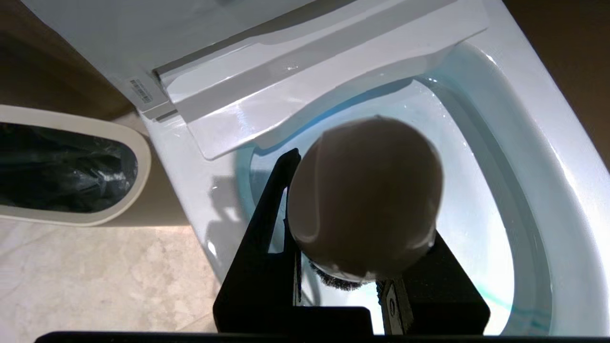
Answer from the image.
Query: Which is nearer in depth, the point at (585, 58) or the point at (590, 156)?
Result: point at (590, 156)
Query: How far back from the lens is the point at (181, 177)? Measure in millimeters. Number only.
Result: 280
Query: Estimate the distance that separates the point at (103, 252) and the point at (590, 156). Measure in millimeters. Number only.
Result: 820
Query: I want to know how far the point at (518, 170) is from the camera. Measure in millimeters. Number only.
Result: 337
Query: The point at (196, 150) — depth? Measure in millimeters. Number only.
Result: 283
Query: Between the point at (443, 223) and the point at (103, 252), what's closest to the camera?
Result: point at (443, 223)
